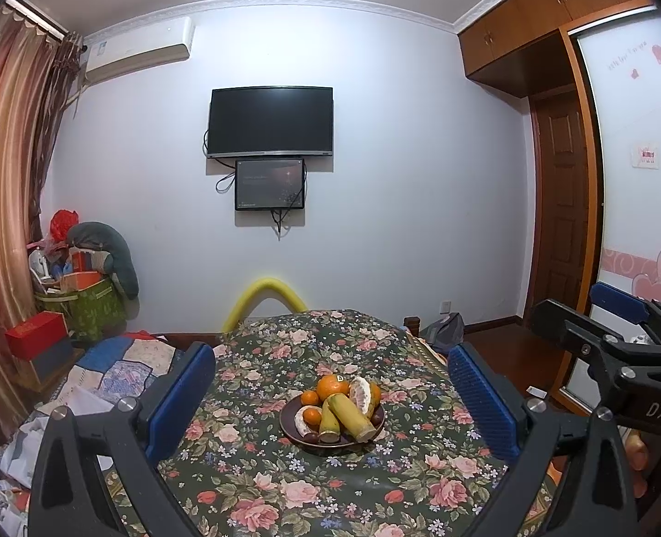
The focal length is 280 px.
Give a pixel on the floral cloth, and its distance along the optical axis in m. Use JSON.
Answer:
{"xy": [285, 487], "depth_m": 0.314}

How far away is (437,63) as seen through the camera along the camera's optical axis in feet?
5.172

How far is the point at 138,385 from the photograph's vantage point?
0.752 metres

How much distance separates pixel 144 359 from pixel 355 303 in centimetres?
130.2

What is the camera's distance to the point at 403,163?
1.695 m

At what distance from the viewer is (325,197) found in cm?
165.0

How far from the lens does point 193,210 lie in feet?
4.972

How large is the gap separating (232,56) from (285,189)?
996 mm

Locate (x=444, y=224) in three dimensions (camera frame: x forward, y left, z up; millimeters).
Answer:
(1841, -796, 302)

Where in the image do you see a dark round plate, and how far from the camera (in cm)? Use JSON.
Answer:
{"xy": [295, 436], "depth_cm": 42.1}

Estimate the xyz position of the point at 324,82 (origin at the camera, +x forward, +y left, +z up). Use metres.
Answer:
(1.493, 0.040, 1.162)

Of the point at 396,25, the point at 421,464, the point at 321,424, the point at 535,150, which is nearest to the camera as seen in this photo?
the point at 421,464

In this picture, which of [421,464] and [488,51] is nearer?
[421,464]

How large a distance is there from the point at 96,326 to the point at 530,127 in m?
3.412

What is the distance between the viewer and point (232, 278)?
64.60 inches

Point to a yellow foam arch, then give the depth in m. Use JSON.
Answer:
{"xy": [267, 290], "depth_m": 1.677}

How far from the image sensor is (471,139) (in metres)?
1.748

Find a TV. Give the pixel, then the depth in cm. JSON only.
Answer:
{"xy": [271, 122], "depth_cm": 143.0}

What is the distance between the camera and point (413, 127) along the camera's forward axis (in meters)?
1.655

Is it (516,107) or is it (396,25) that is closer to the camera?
(396,25)

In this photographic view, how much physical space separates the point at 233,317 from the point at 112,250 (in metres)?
0.874
